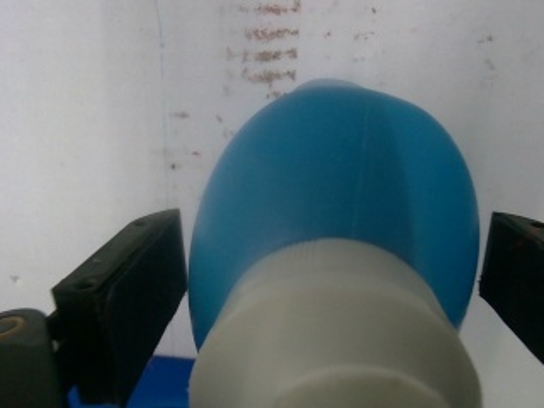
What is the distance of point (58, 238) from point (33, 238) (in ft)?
0.059

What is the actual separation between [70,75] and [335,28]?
6.12 inches

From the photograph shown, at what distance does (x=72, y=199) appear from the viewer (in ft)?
0.804

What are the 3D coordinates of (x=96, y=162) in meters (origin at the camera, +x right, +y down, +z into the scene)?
(-0.109, -0.026, 0.236)

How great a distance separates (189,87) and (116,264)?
16.6 centimetres

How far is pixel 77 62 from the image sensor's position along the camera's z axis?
220mm

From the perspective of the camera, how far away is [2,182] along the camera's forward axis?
24.7 cm

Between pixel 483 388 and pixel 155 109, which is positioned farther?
pixel 483 388

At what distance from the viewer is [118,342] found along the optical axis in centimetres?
6.8

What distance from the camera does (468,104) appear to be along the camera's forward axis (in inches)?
7.97

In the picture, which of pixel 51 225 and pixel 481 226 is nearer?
pixel 481 226

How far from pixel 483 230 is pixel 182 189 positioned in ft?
0.624

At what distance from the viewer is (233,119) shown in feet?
0.718

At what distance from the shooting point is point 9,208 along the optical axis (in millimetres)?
252

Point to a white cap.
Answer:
(335,327)

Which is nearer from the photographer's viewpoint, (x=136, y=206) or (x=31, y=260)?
(x=136, y=206)

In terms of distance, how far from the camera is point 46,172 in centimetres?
24.1

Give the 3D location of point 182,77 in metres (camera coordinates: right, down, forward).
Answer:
(-0.051, -0.073, 0.215)
